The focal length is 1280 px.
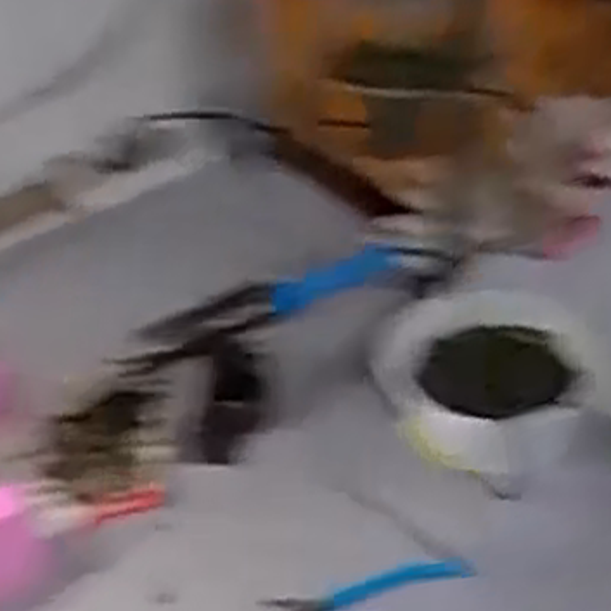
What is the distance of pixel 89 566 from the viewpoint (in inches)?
38.89

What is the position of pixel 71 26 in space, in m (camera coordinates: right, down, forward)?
(-0.210, -0.250, 1.145)

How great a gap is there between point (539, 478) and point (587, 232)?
334 mm

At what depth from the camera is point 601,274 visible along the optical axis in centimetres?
124.7

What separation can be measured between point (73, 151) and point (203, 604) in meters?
0.650

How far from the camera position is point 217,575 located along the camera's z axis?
983 mm

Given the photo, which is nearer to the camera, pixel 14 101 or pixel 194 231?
pixel 14 101

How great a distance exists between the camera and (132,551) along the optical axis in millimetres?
1001

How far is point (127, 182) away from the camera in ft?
4.941

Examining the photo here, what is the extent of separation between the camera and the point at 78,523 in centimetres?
101.6

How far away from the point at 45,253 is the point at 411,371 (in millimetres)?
462

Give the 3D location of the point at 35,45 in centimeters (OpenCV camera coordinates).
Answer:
(-24.7, -23.7, 116.5)

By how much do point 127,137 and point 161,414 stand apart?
0.446 metres

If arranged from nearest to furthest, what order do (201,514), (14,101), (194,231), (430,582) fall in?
(430,582), (201,514), (14,101), (194,231)

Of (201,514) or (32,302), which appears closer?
(201,514)

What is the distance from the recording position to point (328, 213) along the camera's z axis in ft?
4.747

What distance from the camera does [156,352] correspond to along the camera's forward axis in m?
1.107

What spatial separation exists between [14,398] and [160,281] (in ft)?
1.204

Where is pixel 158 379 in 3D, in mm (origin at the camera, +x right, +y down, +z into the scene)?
(-128, 65, 1110)

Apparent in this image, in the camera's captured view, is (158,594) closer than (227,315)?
Yes

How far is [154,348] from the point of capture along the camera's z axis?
1099 mm

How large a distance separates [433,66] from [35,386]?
29.62 inches

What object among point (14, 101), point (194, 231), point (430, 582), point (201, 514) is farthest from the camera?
point (194, 231)
